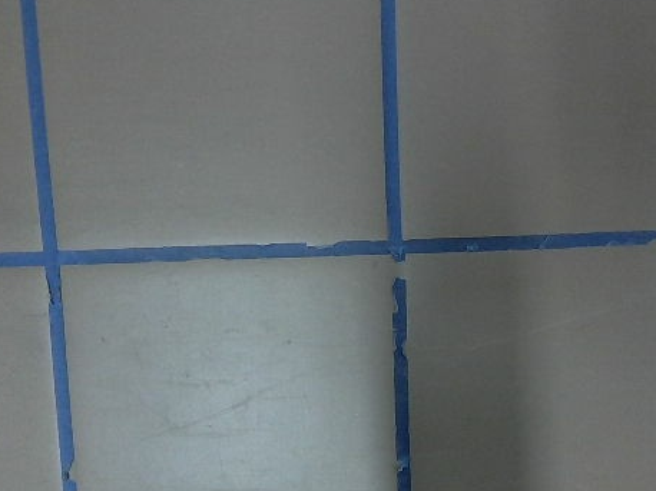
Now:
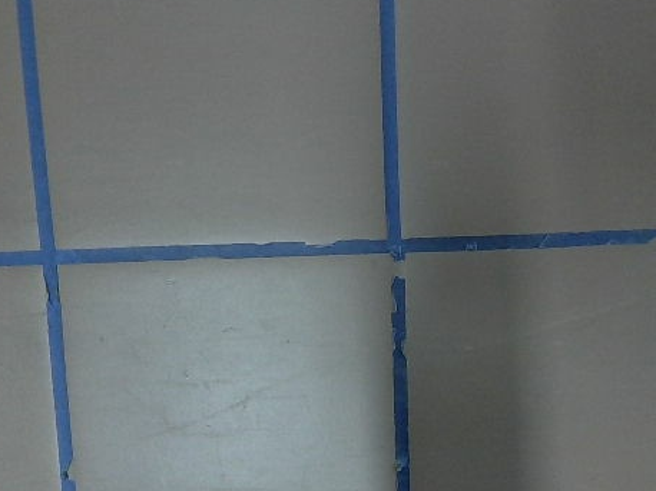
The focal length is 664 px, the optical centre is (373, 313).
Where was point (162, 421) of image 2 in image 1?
[163, 422]
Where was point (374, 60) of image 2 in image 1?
[375, 63]
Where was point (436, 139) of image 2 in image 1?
[436, 141]
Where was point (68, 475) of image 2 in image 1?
[69, 476]
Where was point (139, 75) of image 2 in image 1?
[142, 77]
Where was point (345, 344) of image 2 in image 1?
[346, 345]
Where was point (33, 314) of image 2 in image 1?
[35, 314]
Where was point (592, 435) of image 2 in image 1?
[592, 436]
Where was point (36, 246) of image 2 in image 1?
[38, 248]
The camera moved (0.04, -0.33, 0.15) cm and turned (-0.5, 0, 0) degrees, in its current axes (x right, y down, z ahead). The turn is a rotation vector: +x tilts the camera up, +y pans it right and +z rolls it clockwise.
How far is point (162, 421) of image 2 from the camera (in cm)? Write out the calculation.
In image 1: (163, 422)
Lens distortion: small
Corrected for the turn = (163, 422) rotated by (0.5, 0, 0) degrees = (163, 416)
Disparity in y = 416 - 421 = -5 px, too small to triangulate
Depth: about 47.6 cm
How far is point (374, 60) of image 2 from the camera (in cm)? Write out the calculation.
In image 1: (375, 63)
Lens distortion: small
Corrected for the turn = (375, 63) rotated by (0.5, 0, 0) degrees = (375, 56)
Disparity in y = 56 - 60 = -4 px, too small to triangulate
Depth: about 44.9 cm
